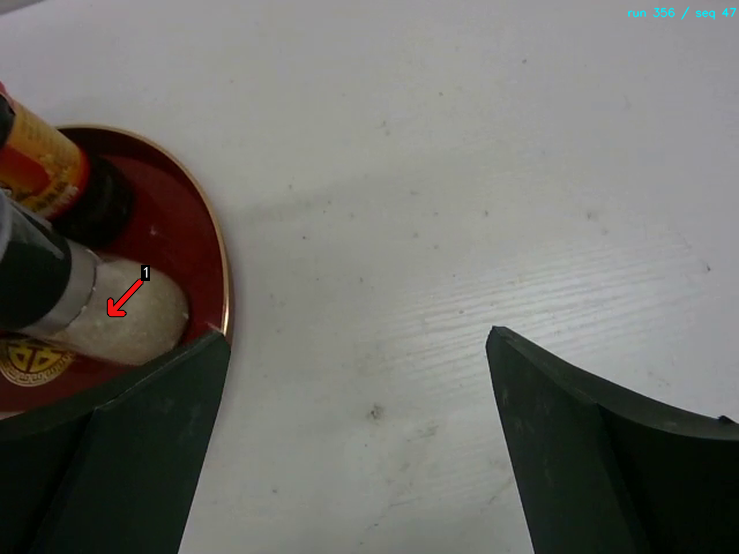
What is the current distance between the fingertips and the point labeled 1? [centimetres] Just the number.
15.5

